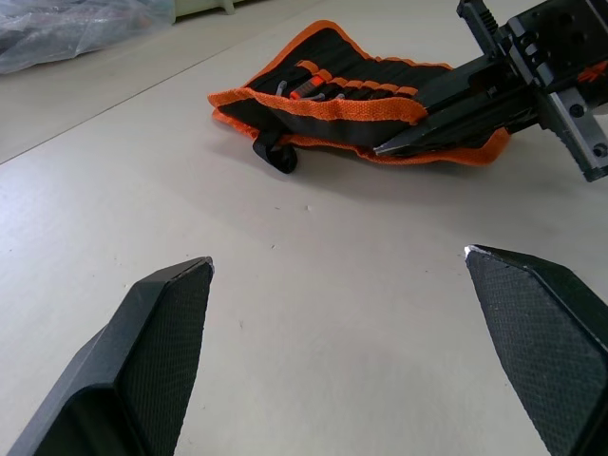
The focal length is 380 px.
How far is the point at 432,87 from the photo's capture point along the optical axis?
0.193 meters

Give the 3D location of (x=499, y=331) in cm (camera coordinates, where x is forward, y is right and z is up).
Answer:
(8.6, 4.6, -2.5)

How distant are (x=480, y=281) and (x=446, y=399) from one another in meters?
0.064

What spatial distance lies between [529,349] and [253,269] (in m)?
0.132

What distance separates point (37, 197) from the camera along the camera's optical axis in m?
0.232

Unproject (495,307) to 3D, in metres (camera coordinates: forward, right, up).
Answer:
(0.088, 0.046, -0.020)

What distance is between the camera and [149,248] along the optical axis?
0.648 feet

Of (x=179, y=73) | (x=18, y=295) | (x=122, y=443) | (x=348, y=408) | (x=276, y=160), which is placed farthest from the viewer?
(x=179, y=73)

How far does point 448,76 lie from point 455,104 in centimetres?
1.8

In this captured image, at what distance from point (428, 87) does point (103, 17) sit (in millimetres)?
385

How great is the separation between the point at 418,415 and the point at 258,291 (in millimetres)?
85

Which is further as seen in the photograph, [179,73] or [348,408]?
[179,73]

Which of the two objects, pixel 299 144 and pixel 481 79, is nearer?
pixel 481 79

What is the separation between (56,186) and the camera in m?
0.239

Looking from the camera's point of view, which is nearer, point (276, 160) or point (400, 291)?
point (400, 291)

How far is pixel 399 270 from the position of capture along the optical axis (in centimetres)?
18.1

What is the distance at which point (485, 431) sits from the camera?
0.128 m

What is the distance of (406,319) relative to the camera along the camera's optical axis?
0.529ft

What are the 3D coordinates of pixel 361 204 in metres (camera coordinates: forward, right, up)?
(0.214, 0.032, 0.011)

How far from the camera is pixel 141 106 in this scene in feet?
1.035

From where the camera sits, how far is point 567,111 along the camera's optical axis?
6.36 inches

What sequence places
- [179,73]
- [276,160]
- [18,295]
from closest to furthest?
[18,295] → [276,160] → [179,73]

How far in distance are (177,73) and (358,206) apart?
0.256 meters
